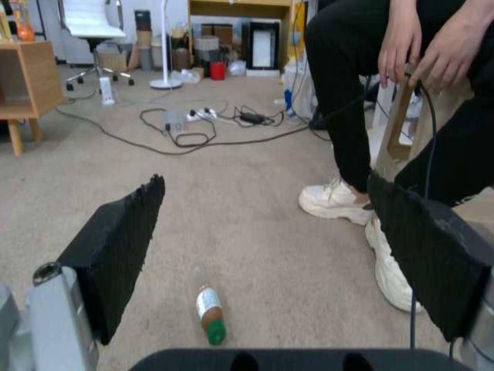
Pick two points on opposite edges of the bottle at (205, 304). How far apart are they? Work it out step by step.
Physical size: about 5.0 cm
Edge pixels: (196, 308), (219, 301)
Apparent size = sqrt((219 - 196)^2 + (308 - 301)^2) = 24 px
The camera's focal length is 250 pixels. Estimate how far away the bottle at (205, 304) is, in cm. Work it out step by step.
Distance = focal length * physical size / apparent size = 250 * 5.0 / 24 = 52.1 cm
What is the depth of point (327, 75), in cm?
76.6
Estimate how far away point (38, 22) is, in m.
3.352
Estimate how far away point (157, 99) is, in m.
2.197
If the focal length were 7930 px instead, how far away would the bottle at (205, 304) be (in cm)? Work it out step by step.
Distance = focal length * physical size / apparent size = 7930 * 5.0 / 24 = 1652.1 cm
